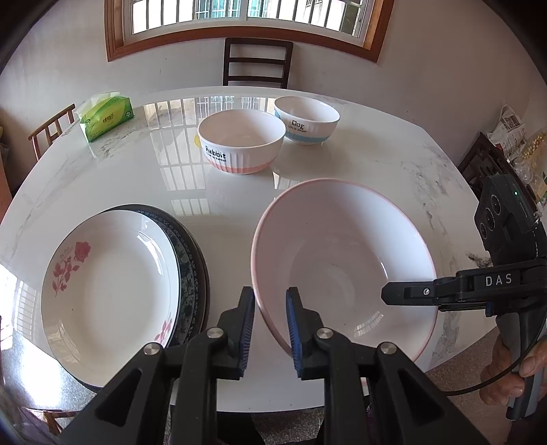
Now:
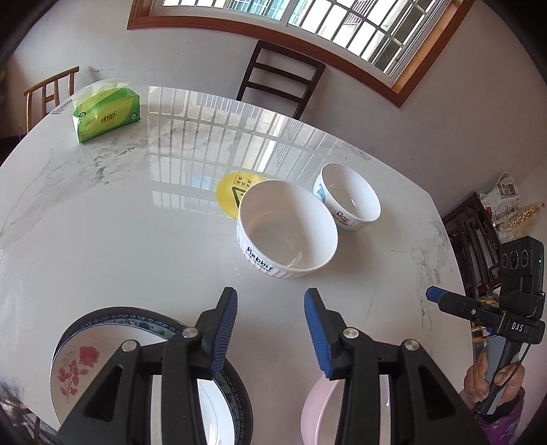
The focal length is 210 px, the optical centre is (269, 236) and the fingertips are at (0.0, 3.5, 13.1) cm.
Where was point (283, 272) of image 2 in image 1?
[241, 158]
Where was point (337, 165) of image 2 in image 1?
[293, 97]
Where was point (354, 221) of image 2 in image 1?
[309, 125]
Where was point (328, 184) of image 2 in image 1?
[286, 109]
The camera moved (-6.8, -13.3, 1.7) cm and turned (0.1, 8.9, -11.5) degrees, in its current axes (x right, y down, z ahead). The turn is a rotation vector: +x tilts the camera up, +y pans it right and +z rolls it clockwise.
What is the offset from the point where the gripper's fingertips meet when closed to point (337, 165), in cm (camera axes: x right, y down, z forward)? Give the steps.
Match in image 1: (293, 97)
Lens distortion: too large to triangulate
Depth ≈ 31.7 cm
Right of the camera ≈ 11.0 cm
Down from the camera ≈ -11.6 cm
Offset = (right, down, depth) − fingertips = (11.0, -11.6, 31.7) − (0.0, 3.5, 13.1) = (11.0, -15.1, 18.6) cm
Between the fingers? no
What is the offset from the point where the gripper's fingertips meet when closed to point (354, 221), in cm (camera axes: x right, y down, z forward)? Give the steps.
Match in image 1: (309, 125)
Lens distortion: too large to triangulate
Depth ≈ 27.0 cm
Right of the camera ≈ 11.5 cm
Down from the camera ≈ -2.0 cm
Offset = (right, down, depth) − fingertips = (11.5, -2.0, 27.0) − (0.0, 3.5, 13.1) = (11.5, -5.5, 13.9) cm
Between the fingers? no
